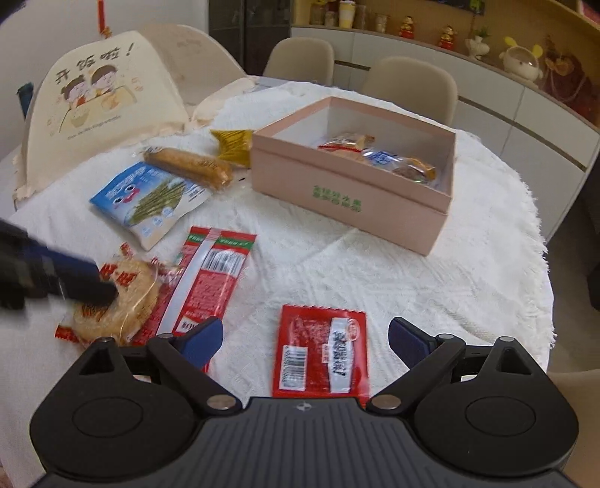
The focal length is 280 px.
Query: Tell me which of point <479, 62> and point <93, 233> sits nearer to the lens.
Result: point <93, 233>
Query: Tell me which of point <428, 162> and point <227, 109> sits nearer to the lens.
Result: point <428, 162>
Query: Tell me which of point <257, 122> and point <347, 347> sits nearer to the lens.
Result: point <347, 347>
